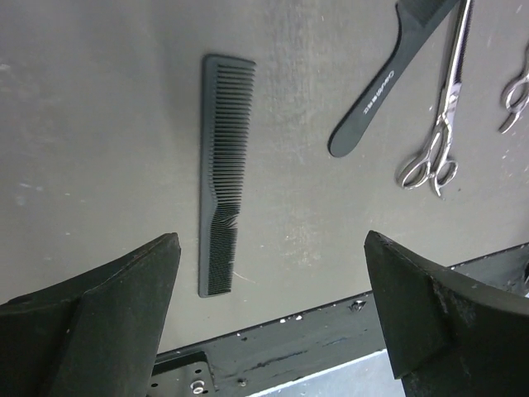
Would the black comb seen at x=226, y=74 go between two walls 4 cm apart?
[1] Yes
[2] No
1

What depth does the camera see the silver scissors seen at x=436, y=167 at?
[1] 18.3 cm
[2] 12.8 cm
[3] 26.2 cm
3

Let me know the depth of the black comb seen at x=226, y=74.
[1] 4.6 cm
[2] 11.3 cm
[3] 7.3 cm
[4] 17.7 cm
4

